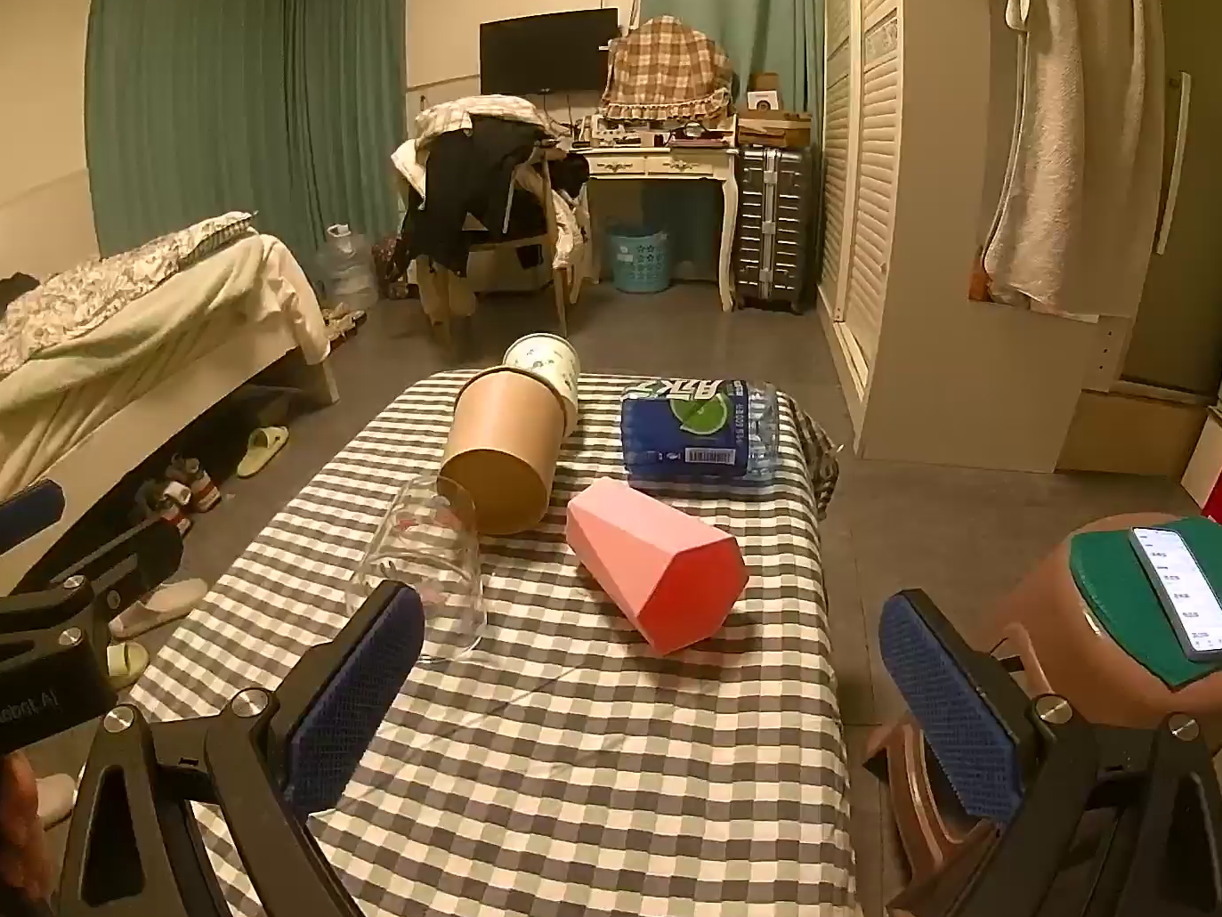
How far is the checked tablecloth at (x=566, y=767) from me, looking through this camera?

approximately 21.1 centimeters

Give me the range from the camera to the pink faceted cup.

approximately 24.7 centimeters

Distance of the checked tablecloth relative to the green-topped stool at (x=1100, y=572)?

approximately 44.8 centimeters

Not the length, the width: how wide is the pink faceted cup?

approximately 5.9 centimeters

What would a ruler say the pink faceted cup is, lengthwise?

approximately 10.8 centimeters

